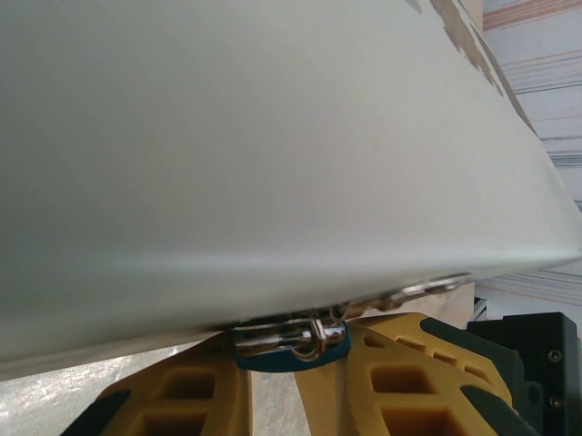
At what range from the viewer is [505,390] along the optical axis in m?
0.111

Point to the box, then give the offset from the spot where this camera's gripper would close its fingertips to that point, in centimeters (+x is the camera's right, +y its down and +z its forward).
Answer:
(273, 135), offset (-0.3, -4.7, -3.9)

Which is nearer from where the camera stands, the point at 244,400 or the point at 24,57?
the point at 24,57

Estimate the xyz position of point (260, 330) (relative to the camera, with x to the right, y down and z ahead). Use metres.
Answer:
(-0.005, 0.021, 0.066)

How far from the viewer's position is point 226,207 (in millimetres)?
47

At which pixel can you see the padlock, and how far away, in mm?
(293, 349), 68 mm

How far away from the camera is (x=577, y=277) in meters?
0.541

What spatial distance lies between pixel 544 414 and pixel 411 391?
0.091 m

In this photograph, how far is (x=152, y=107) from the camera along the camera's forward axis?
4.5 cm

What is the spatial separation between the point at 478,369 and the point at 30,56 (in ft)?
0.440

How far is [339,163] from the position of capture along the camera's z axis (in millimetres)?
61

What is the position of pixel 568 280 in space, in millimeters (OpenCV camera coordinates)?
(442, 101, 550)

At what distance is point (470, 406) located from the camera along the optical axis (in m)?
0.056

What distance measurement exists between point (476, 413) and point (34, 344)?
63 millimetres

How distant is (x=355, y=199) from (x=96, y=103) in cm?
4.0

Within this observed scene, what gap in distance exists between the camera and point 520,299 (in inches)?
23.64

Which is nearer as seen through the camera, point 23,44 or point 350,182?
point 23,44

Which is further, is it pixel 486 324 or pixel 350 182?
pixel 486 324

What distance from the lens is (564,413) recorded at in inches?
4.73
